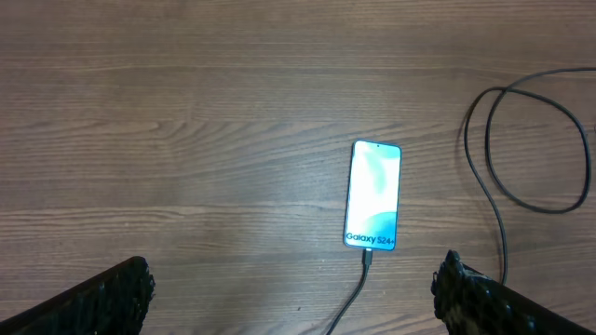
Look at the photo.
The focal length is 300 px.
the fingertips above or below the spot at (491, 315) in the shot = above
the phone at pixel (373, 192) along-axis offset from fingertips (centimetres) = 31.5
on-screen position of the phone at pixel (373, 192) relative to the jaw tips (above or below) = above
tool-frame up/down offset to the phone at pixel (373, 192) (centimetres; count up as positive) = -15.7
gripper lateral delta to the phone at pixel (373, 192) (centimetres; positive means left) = -11.1
